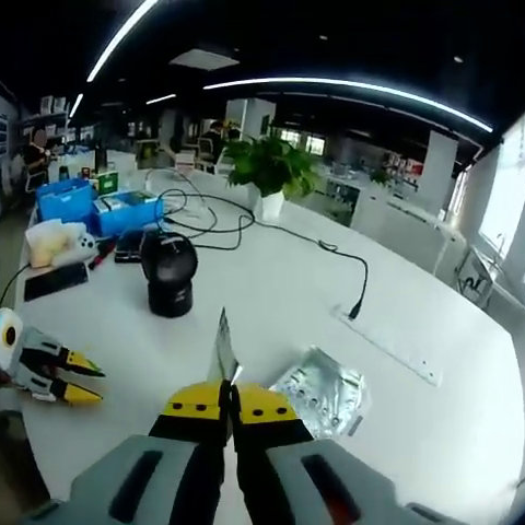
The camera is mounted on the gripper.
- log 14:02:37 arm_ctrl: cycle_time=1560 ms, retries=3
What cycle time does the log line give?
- 1560 ms
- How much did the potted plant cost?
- The photo can't show what the plant cost.
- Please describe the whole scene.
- A gripper with yellow and grey fingers holds a pointed blade over a white table in an open office. On the table are a leafy potted plant, blue boxes, a soft toy, a black rounded device, a silver packet and a power strip with a black cable. Long strip lights hang from the dark ceiling, and more desks can be seen in the background.
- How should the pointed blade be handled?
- Carefully, keeping clear of its edge and tip.
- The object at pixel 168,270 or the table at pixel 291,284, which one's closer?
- the object at pixel 168,270
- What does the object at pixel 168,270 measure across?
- 8.2 cm
